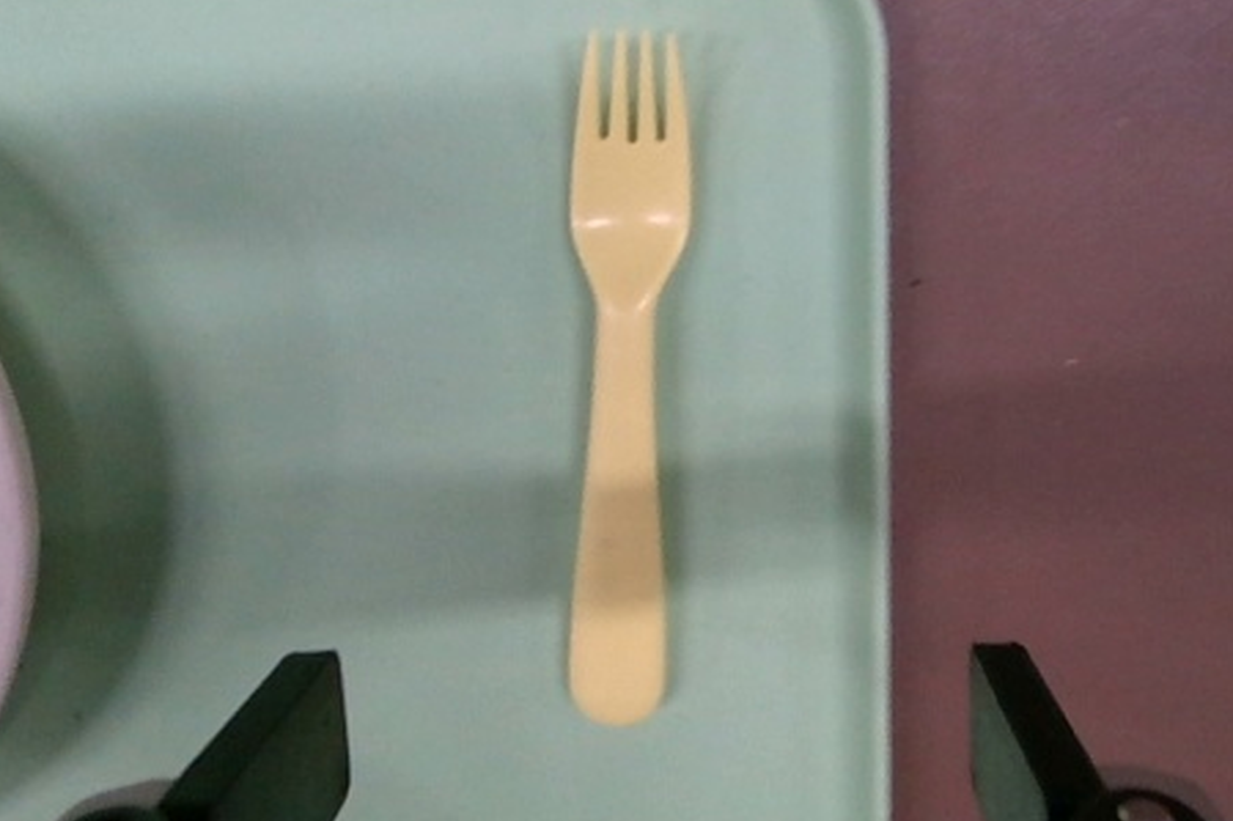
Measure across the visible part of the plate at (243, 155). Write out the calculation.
True size: about 18.9 cm
Edge pixels: (26, 411), (885, 411)
Size in the image = 885 - 26 = 859 px
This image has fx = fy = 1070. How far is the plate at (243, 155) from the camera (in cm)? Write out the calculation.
Distance from the camera = focal length * true size / size in the image = 1070 * 18.9 / 859 = 23.5 cm
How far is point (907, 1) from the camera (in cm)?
22.6
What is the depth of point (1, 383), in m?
0.222
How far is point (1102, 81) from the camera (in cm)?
23.1
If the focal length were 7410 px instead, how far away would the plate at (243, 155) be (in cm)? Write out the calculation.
Distance from the camera = focal length * true size / size in the image = 7410 * 18.9 / 859 = 163.0 cm
